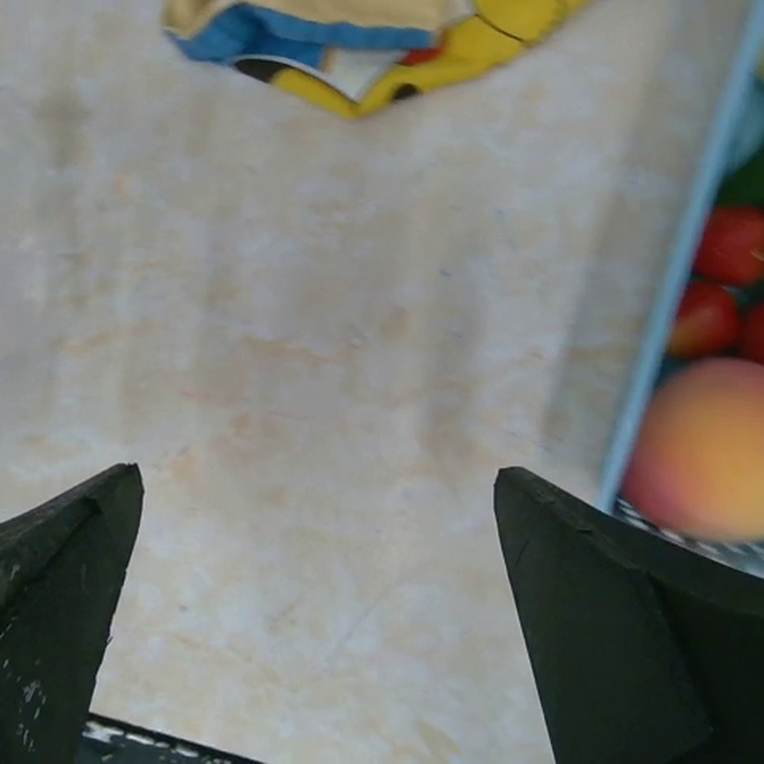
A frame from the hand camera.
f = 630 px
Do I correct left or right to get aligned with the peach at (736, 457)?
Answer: Right for the peach at (736, 457).
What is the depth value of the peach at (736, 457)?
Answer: About 0.236 m.
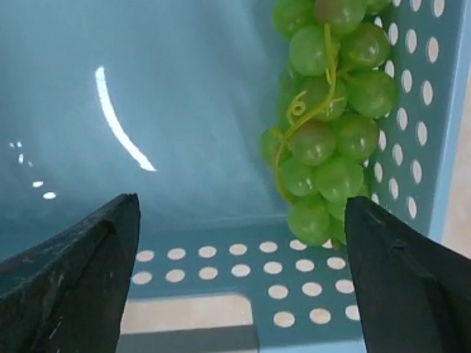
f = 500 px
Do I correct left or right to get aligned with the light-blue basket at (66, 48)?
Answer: Left for the light-blue basket.
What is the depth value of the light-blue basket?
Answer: About 0.218 m.
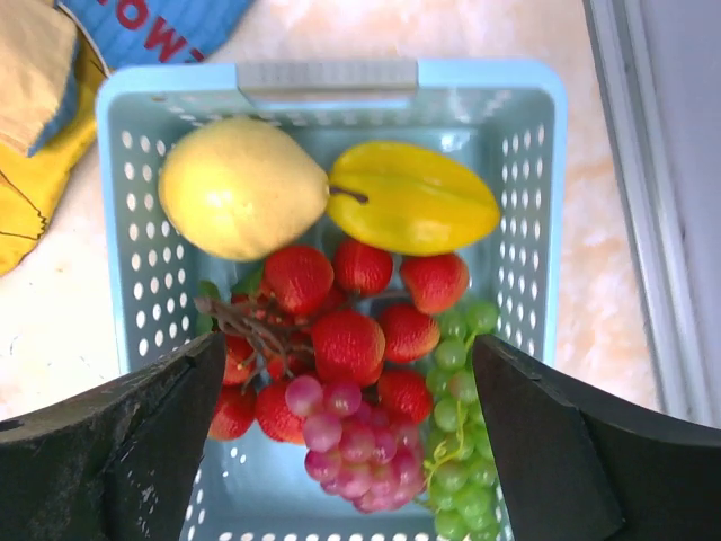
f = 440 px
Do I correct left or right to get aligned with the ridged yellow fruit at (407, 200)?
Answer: Right for the ridged yellow fruit at (407, 200).
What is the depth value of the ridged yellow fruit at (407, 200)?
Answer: About 0.230 m.
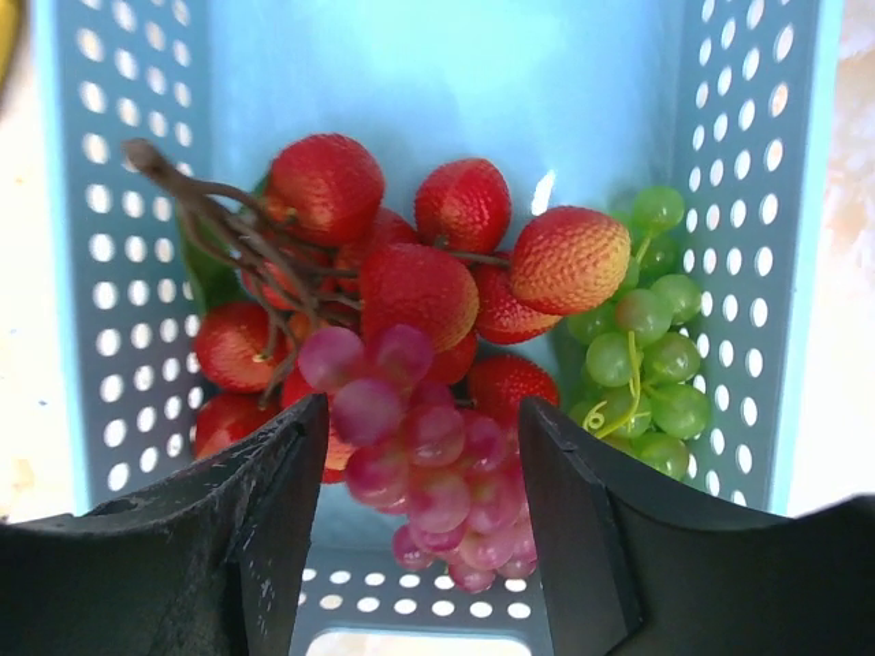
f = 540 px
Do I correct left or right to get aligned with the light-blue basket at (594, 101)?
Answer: Right for the light-blue basket.
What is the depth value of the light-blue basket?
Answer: About 0.214 m.
